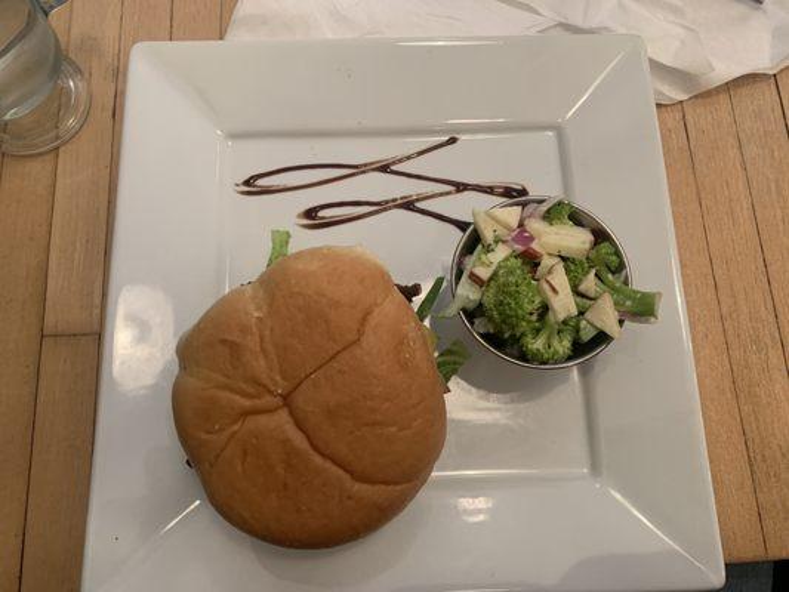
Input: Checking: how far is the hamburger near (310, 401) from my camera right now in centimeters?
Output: 37 cm.
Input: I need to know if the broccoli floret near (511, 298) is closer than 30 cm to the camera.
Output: No.
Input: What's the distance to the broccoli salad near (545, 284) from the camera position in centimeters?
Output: 41 cm.
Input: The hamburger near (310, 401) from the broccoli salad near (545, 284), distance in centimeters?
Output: 11 cm.
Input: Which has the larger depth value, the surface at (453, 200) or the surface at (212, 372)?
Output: The surface at (453, 200).
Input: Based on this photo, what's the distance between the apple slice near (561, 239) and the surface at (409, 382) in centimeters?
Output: 9 cm.
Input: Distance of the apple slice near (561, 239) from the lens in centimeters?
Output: 42 cm.
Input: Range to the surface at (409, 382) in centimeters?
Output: 38 cm.
